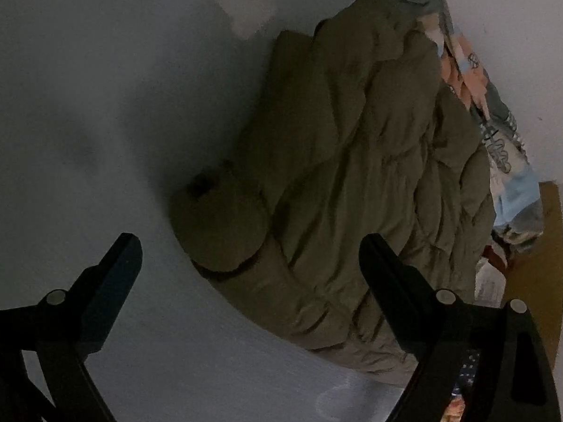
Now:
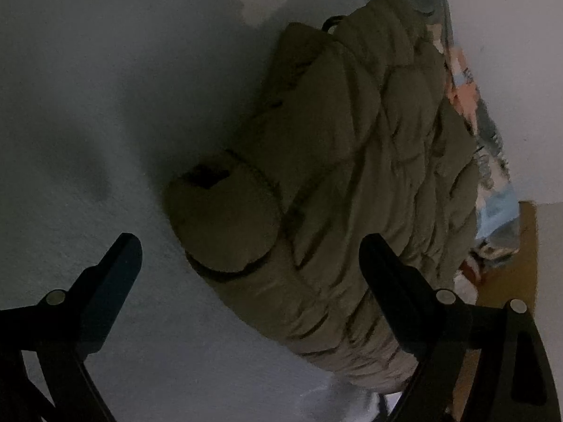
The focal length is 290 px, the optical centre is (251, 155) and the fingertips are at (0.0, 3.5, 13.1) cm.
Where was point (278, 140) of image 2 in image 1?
[262, 148]
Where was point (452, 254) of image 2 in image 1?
[467, 244]
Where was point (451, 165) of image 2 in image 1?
[457, 155]
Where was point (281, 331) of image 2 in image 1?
[285, 327]
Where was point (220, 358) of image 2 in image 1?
[233, 356]
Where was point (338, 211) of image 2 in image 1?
[324, 210]
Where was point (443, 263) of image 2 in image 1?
[456, 254]
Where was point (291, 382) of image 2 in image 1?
[309, 380]
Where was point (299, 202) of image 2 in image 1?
[285, 203]
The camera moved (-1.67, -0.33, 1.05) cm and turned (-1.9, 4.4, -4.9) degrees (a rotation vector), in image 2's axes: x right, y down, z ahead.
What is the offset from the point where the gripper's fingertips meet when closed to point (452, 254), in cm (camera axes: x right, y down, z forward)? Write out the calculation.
Same point in image 1: (467, 244)
Lens distortion: noticeable, but triangulation still works here
With the camera's turn undone = (467, 244) rotated by (1.9, -4.4, 4.9) degrees = (425, 245)
Disparity in x = 425 - 452 = -27 px
Pixels from centre = 425 - 251 = 174 px
Depth = (focal length * move right - pixels from centre * move ahead) / disparity = (290 * (-1.67) - 174 * 1.05) / (-27) = (-484.3 - 182.7) / (-27) = -667 / (-27) = 24.7 cm
Right of the camera ~ 22.0 cm
Down from the camera ~ 10.8 cm
From the fingertips = (right, down, depth) - fingertips = (22.0, 10.8, 24.7) - (0.0, 3.5, 13.1) = (22.0, 7.3, 11.6) cm
Is that point where the fingertips would close? no
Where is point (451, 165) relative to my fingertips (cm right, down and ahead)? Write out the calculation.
Same point in image 1: (457, 155)
Lens distortion: noticeable, but triangulation still works here
With the camera's turn undone = (457, 155) rotated by (1.9, -4.4, 4.9) degrees = (425, 161)
Disparity in x = 425 - 451 = -26 px
Pixels from centre = 425 - 251 = 174 px
Depth = (focal length * move right - pixels from centre * move ahead) / disparity = (290 * (-1.67) - 174 * 1.05) / (-26) = (-484.3 - 182.7) / (-26) = -667 / (-26) = 25.7 cm
Right of the camera ~ 21.5 cm
Down from the camera ~ 1.1 cm
From the fingertips = (right, down, depth) - fingertips = (21.5, 1.1, 25.7) - (0.0, 3.5, 13.1) = (21.5, -2.4, 12.6) cm
Is that point where the fingertips would close? no
